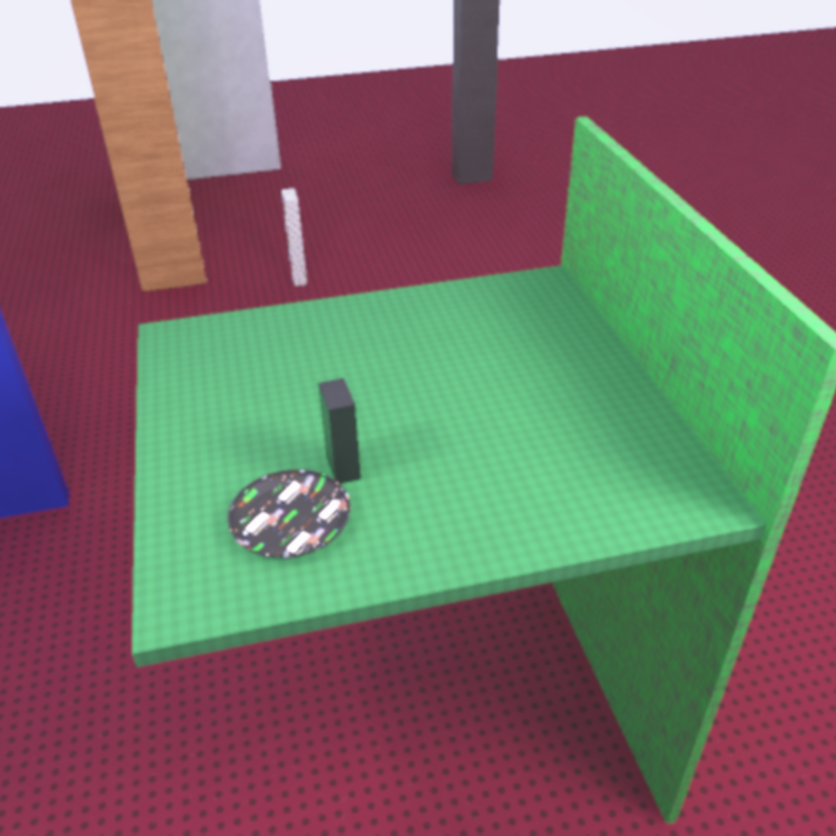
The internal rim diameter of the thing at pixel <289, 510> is 6.3 inches.
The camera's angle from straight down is 51 deg.
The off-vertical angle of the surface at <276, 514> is 90 deg.
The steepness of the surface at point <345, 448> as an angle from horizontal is 90 deg.
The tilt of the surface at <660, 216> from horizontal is 90 deg.
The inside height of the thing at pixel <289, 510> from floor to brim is 0.6 inches.
